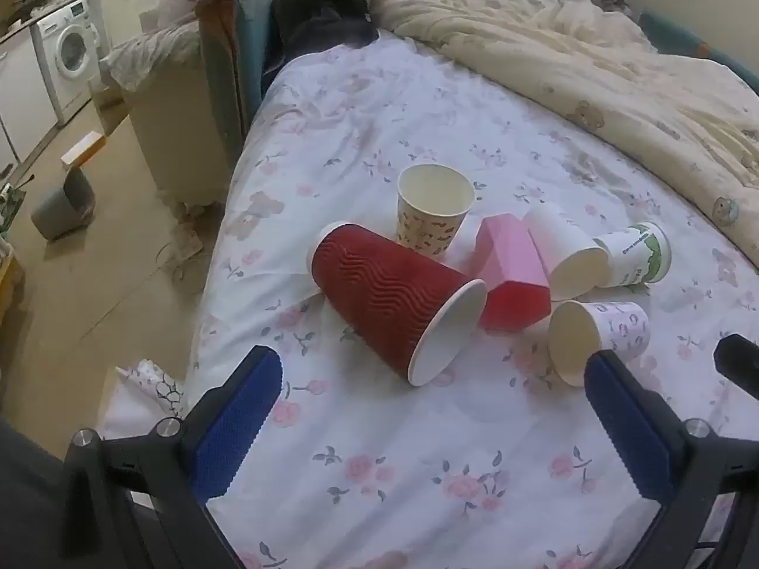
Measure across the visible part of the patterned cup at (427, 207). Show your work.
Real size ≈ 5.9 cm
Opposite edges: (397, 192), (461, 224)
Size in the image = √((461 − 397)² + (224 − 192)²) = 72 px
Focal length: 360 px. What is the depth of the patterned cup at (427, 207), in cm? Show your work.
Distance from the camera = focal length × real size / size in the image = 360 × 5.9 / 72 = 29.5 cm
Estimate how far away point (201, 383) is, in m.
0.20
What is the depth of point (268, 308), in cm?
25.7
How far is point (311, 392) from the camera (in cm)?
22.4
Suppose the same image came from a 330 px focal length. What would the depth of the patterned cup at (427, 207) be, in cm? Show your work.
Distance from the camera = focal length × real size / size in the image = 330 × 5.9 / 72 = 27.0 cm
